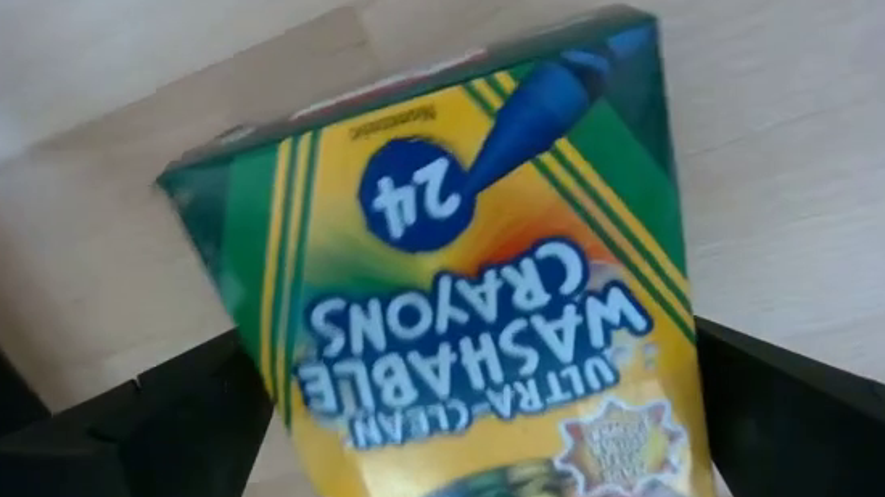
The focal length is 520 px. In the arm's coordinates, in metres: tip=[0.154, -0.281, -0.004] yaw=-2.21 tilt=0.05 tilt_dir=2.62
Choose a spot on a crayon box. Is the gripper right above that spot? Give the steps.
Crayon box: at (461, 277)
Going straight down, the gripper lands at: (466, 341)
Error right in the picture ≈ -0.005 m
Error up in the picture ≈ 0.026 m
Picture right, in the arm's axes = (cos(yaw), sin(yaw)) = (cos(-2.21), sin(-2.21)) = (-0.597, -0.803)
Picture up, in the arm's axes = (-sin(yaw), cos(yaw)) = (0.803, -0.597)
Move = error right × picture right + error up × picture up = -0.005 × (-0.597, -0.803) + 0.026 × (0.803, -0.597) = (0.024, -0.012) m
Goal = tip + move = (0.154, -0.281) + (0.024, -0.012) = (0.178, -0.293) m
Length of the move = √(0.024² + (-0.012)²) = 0.027 m
Lined up (within 0.02 m)? 0.027 ≥ 0.02, so no
